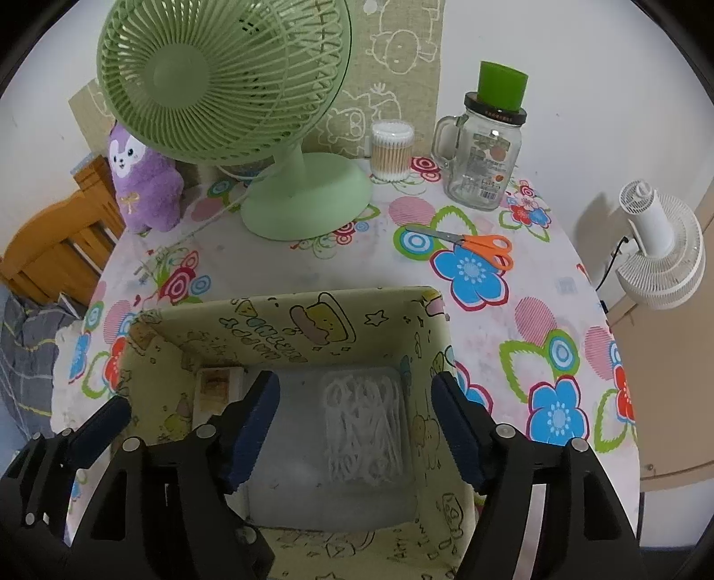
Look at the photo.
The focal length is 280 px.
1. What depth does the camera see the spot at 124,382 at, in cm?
Approximately 12.1 cm.
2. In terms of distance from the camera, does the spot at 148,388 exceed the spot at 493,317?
No.
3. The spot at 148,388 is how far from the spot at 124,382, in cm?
Best guess: 2.2 cm.
